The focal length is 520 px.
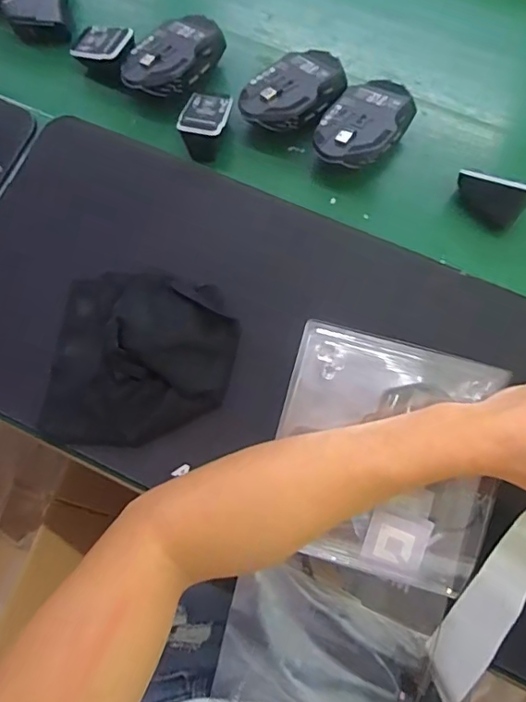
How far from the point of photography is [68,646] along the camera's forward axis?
0.923ft

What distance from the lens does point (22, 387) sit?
1.565 feet

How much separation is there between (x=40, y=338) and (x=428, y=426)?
0.355 metres

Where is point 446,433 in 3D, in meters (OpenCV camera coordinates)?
(0.117, 0.053, 0.334)

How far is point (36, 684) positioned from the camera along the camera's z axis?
26.4 centimetres

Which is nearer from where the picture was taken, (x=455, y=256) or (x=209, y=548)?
(x=209, y=548)

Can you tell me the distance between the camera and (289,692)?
450 millimetres

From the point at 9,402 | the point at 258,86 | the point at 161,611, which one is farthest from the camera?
the point at 258,86

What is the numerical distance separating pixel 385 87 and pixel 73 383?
41.7cm

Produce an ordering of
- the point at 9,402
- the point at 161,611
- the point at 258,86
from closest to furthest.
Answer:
the point at 161,611
the point at 9,402
the point at 258,86

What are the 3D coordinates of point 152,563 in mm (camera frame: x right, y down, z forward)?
(-68, 132, 321)

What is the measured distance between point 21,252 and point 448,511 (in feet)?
1.472

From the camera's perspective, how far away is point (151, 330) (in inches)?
18.18

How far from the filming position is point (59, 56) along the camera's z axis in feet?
1.909

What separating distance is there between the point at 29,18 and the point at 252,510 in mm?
560

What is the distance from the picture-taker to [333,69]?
0.531 m

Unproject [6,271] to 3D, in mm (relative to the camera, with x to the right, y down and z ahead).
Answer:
(-248, -77, 505)

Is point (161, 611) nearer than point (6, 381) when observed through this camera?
Yes

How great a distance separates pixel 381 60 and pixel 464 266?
0.252 metres

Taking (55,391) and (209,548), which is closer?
(209,548)

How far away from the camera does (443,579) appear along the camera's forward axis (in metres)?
0.388

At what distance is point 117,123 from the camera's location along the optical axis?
59.1 centimetres

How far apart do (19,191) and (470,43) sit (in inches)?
19.79
